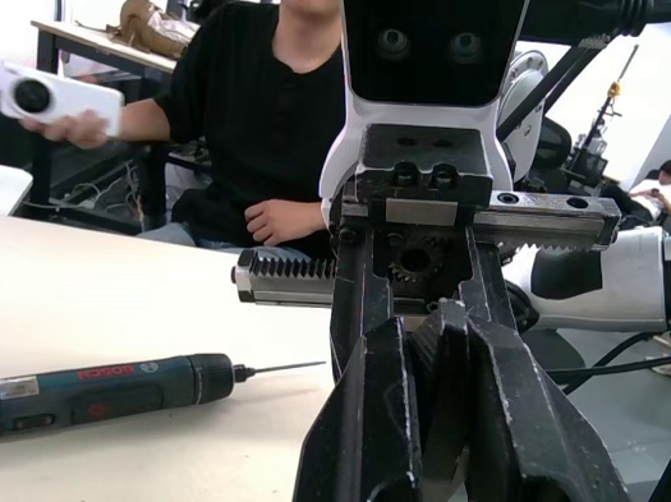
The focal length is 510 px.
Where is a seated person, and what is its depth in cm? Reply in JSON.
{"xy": [239, 98], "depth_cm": 93.5}
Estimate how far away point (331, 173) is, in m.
0.161
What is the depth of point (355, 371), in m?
0.072
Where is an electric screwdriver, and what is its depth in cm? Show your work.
Position in the image: (99, 392)
Opposite edges: (147, 362), (154, 409)
Size in pixels = √((154 − 147)² + (409 − 362)²) = 48 px
Physical size ≈ 3.4 cm
Distance from the camera = focal length × physical size / size in pixels = 510 × 3.4 / 48 = 36.1 cm
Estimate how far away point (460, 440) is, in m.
0.080
